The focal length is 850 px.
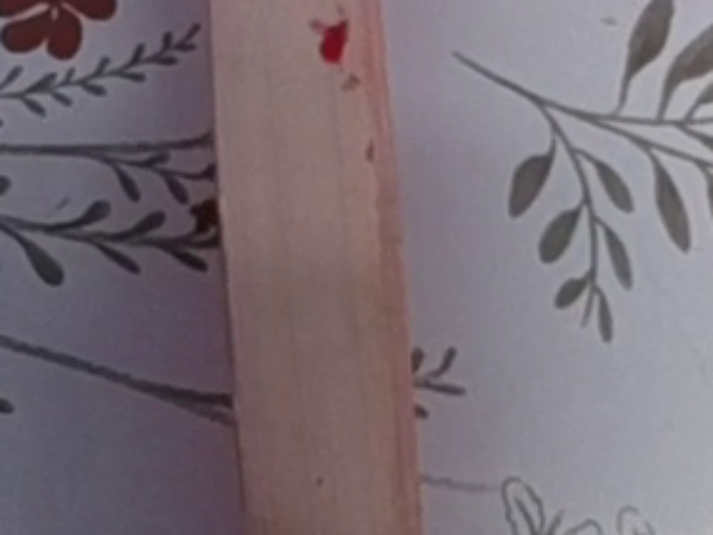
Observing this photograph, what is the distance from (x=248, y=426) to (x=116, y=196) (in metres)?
0.032

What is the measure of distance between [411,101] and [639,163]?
0.102ft

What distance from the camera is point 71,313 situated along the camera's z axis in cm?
9.6

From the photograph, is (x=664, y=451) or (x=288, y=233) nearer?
(x=288, y=233)

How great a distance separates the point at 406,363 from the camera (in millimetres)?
91

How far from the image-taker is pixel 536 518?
10.3 cm

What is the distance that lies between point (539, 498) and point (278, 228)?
0.049 m

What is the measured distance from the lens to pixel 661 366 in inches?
4.17

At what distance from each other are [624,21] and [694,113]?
0.016 metres

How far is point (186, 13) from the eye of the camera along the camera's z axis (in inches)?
3.87

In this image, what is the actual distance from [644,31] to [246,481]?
0.250 feet

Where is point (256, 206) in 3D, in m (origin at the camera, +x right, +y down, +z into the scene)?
(-0.010, -0.006, 0.084)

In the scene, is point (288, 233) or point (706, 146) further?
point (706, 146)

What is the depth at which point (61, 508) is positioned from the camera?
0.095 meters

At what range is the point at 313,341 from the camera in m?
0.084

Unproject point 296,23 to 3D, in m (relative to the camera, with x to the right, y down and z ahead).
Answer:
(-0.006, -0.025, 0.085)

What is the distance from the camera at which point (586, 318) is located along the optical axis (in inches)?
4.11

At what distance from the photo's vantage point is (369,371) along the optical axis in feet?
0.277

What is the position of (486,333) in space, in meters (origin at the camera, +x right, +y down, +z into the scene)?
(0.016, 0.008, 0.103)

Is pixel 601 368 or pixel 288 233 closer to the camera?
pixel 288 233
